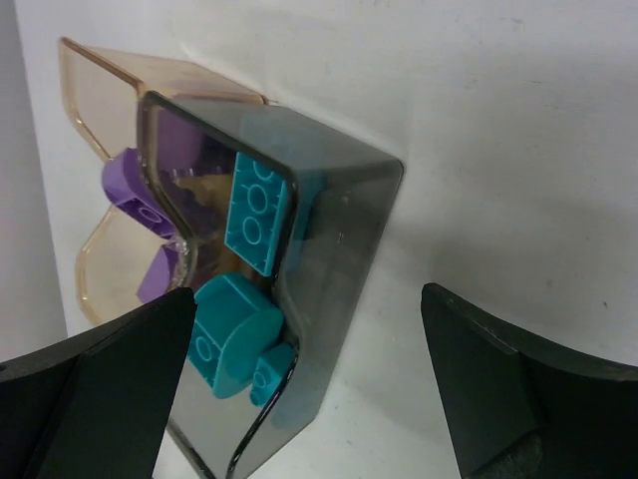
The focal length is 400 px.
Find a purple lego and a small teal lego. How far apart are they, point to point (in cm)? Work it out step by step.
Purple lego: at (127, 192), depth: about 19.9 cm
Small teal lego: at (273, 363), depth: about 19.5 cm
Offset across the image: about 11.4 cm
Depth offset = 19.9 - 19.5 = 0.4 cm
Distance = sqrt(offset across the image^2 + depth offset^2) = sqrt(11.4^2 + 0.4^2) = 11.4 cm
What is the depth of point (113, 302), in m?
0.250
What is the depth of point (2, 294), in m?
0.553
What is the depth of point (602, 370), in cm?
6.6
